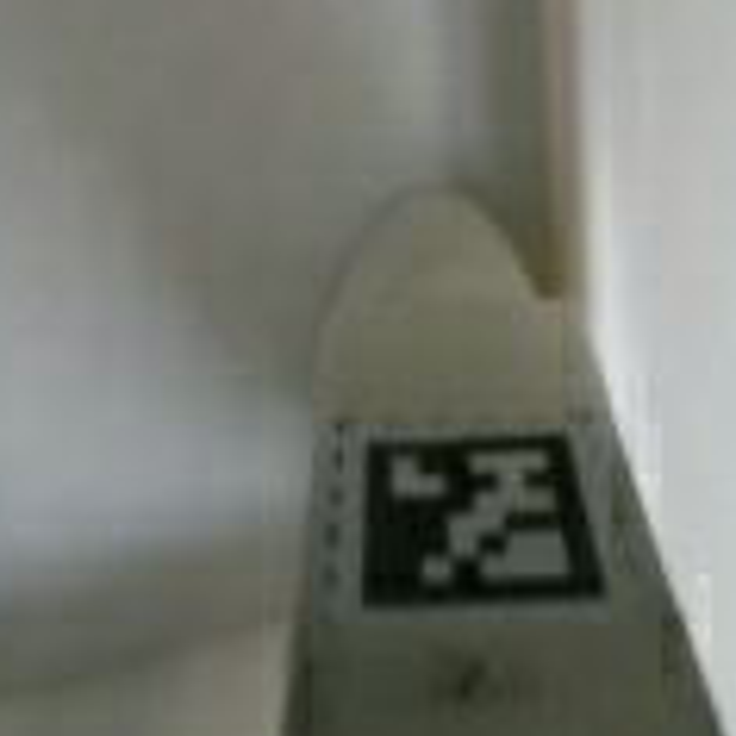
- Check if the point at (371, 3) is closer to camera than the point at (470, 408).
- No
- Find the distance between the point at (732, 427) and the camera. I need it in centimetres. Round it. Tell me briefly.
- The z-distance from the camera to the point at (732, 427) is 13 cm.
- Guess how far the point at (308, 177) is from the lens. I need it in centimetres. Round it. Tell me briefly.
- The point at (308, 177) lies at roughly 15 cm from the camera.
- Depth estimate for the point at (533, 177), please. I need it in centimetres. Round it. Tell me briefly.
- From the lens, the point at (533, 177) is about 15 cm away.
